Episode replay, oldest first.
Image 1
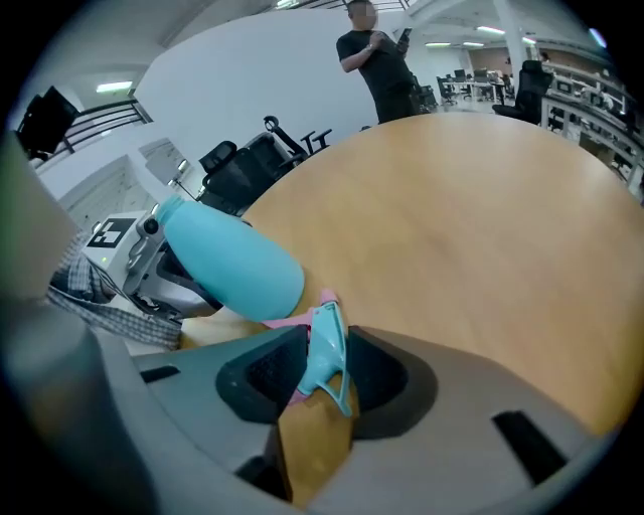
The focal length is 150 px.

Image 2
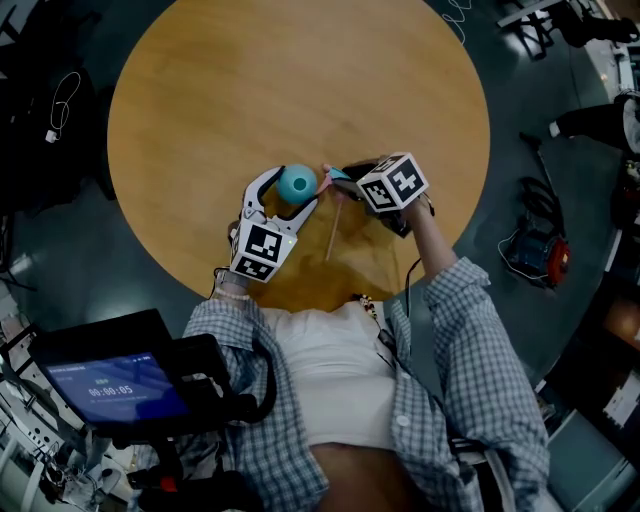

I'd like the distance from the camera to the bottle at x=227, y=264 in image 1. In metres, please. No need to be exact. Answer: Roughly 0.10 m.
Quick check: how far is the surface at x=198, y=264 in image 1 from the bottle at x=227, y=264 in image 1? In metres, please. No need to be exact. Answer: approx 0.02 m
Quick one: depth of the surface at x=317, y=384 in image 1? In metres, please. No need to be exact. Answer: Close to 0.10 m.
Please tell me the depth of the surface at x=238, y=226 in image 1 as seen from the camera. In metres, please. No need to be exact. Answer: 0.11 m.
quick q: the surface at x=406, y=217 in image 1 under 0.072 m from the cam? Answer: No
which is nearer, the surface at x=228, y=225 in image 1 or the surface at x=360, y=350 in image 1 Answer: That would be the surface at x=360, y=350 in image 1.
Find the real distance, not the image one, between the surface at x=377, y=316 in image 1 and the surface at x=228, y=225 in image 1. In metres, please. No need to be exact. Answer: My estimate is 0.14 m.
